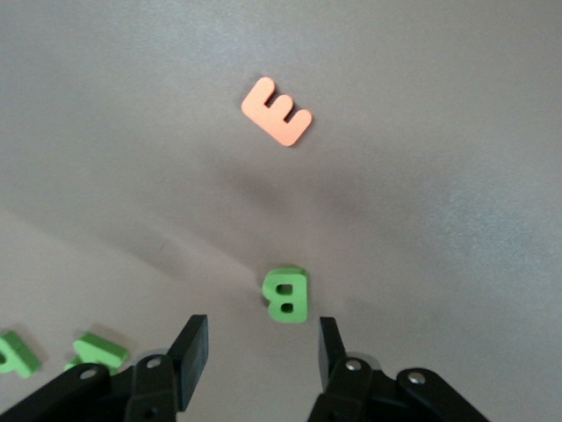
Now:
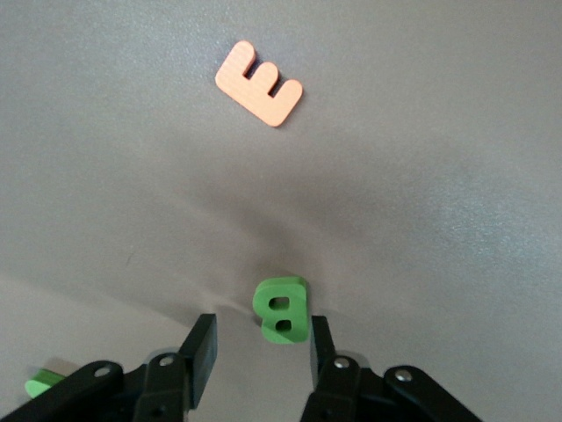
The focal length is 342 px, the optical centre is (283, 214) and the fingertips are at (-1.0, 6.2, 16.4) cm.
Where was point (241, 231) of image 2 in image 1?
[255, 228]
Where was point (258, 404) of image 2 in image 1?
[263, 372]
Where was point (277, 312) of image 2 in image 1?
[282, 296]
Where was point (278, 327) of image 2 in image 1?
[282, 309]
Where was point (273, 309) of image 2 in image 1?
[279, 294]
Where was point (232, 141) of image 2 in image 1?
[252, 156]
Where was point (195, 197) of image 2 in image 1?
[219, 198]
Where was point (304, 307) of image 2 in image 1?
[305, 293]
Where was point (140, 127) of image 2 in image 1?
[177, 139]
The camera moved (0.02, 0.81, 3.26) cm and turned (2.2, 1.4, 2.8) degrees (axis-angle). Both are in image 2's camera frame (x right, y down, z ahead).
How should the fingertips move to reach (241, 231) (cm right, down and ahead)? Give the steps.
In image 1: (255, 228)
Lens distortion: small
With the camera's turn undone = (255, 228) rotated by (-2.2, -1.4, -2.8) degrees = (248, 243)
Parallax in y = 243 - 231 = 12 px
Pixels from centre = 243 - 214 = 29 px
Depth = (focal length * move down - pixels from centre * move ahead) / parallax = (342 * 0.81 - 29 * 3.26) / 12 = (277.02 - 94.54) / 12 = 182.48 / 12 = 15.2 cm
Right of the camera = (x - centre x) * depth / focal length = (241 - 283) * 15.2 / 342 = -1.9 cm
Down from the camera = (y - centre y) * depth / focal length = (231 - 214) * 15.2 / 342 = 0.8 cm
From the fingertips = (right, down, depth) - fingertips = (-1.9, 0.8, 15.2) - (-1.0, 6.2, 16.4) = (-0.9, -5.4, -1.2) cm
Between the fingers? no
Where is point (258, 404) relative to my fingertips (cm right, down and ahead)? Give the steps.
In image 1: (263, 372)
Lens distortion: small, but the point shifts too little to triangulate reliably
Estimated depth: about 18.3 cm
Right of the camera = (x - centre x) * depth / focal length = (258 - 283) * 18.3 / 342 = -1.3 cm
Down from the camera = (y - centre y) * depth / focal length = (404 - 214) * 18.3 / 342 = 10.2 cm
From the fingertips = (right, down, depth) - fingertips = (-1.3, 10.2, 18.3) - (-1.0, 6.2, 16.4) = (-0.3, 4.0, 1.9) cm
Between the fingers? no
